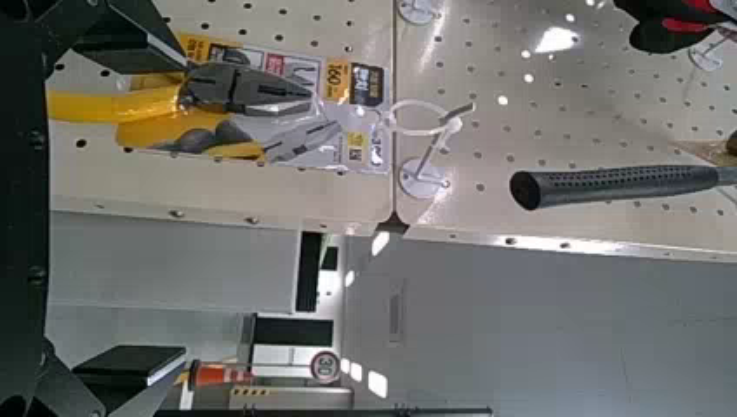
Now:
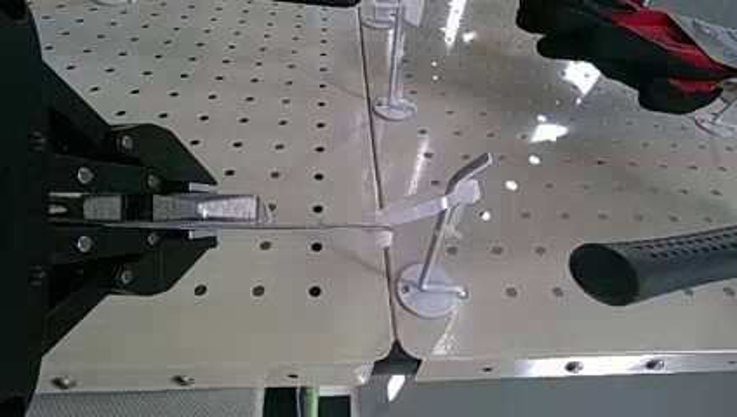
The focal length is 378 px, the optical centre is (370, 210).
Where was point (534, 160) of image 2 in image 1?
[528, 79]
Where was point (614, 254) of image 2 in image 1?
[532, 180]
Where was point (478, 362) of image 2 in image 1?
[447, 231]
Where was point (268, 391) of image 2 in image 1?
[303, 234]
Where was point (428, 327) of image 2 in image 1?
[417, 205]
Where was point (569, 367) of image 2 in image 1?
[507, 241]
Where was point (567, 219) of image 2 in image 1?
[538, 136]
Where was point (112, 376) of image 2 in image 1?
[207, 214]
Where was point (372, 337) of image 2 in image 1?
[378, 207]
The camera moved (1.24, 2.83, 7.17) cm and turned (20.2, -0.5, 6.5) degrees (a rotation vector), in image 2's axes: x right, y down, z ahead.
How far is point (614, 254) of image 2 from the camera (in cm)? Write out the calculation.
Match in image 1: (532, 180)
Lens distortion: small
Corrected for the turn = (532, 180) rotated by (-20.2, 0.5, -6.5) degrees = (543, 296)
Parallax in x = 543 - 614 = -71 px
Pixels from centre = 543 - 370 = 173 px
Depth = (focal length × move right - pixels from centre × move ahead) / parallax = (378 × 1.24 - 173 × 7.17) / (-71) = (468.72 - 1240.41) / (-71) = -771.69 / (-71) = 10.9 cm
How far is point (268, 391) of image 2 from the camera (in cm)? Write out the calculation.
Match in image 1: (303, 234)
Lens distortion: small
Corrected for the turn = (303, 234) rotated by (-20.2, 0.5, -6.5) degrees = (312, 385)
Parallax in x = 312 - 268 = 44 px
Pixels from centre = 312 - 370 = -58 px
Depth = (focal length × move right - pixels from centre × move ahead) / parallax = (378 × 1.24 - (-58) × 7.17) / 44 = (468.72 - (-415.86)) / 44 = 884.58 / 44 = 20.1 cm
